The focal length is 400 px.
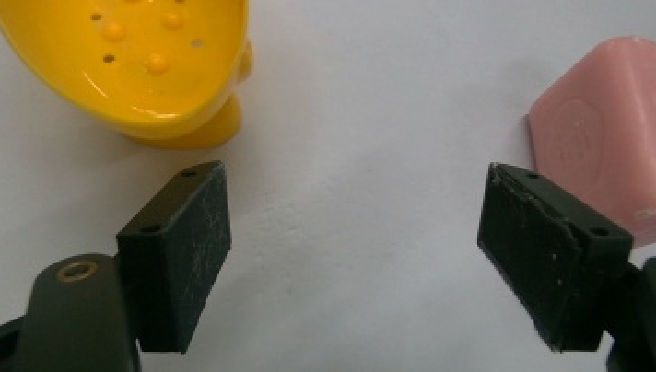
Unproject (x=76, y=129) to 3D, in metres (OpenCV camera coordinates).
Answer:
(-0.098, -0.022, 0.155)

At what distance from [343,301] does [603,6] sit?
24.7cm

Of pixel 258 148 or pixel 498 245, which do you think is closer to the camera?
pixel 498 245

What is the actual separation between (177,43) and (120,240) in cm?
10.5

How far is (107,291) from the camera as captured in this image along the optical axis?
66 mm

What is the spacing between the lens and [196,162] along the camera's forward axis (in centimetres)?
15.8

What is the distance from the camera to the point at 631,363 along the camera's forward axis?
65 mm

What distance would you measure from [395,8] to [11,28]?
17.0 centimetres

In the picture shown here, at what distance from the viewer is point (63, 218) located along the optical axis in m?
0.14

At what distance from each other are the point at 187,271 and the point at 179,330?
11 millimetres

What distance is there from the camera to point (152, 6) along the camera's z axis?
0.516ft

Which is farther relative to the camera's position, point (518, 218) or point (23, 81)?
point (23, 81)

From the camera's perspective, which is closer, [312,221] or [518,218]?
[518,218]

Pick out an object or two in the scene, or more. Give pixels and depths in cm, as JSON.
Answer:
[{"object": "dish", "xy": [133, 52], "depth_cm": 14.8}, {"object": "soap", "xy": [625, 139], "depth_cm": 13.8}]

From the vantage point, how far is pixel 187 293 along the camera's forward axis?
0.263 ft

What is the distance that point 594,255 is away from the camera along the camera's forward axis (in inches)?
2.77

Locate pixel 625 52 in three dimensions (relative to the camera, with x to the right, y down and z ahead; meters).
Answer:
(0.112, -0.050, 0.150)

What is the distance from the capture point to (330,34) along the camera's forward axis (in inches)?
7.83
